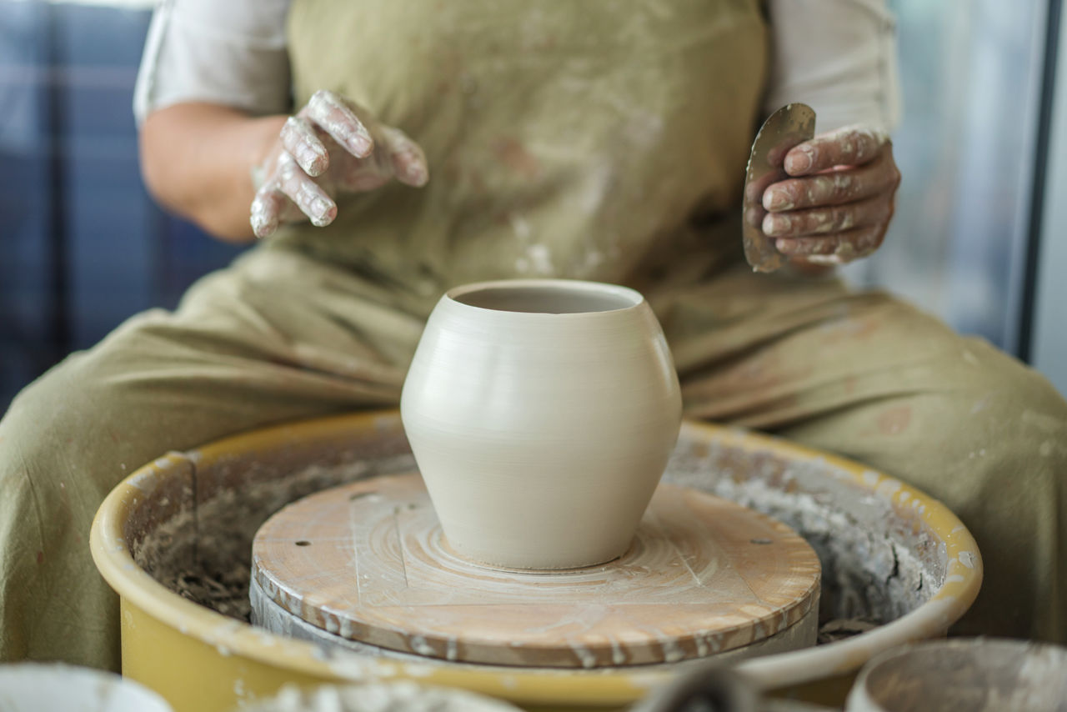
how long is the thing, the pot opening near (551, 299)
Answer:
10.5 centimetres
The white clay pot near (541, 418) less wide than 6 centimetres? True or false?
Answer:
false
What's the depth to the pot rim near (547, 285)?
Answer:
84.1 centimetres
Length of the pot rim near (547, 285) (longest side)?
Answer:
11.0 centimetres
distance from camera to the white clay pot near (541, 418)?
Answer:
73.4 centimetres
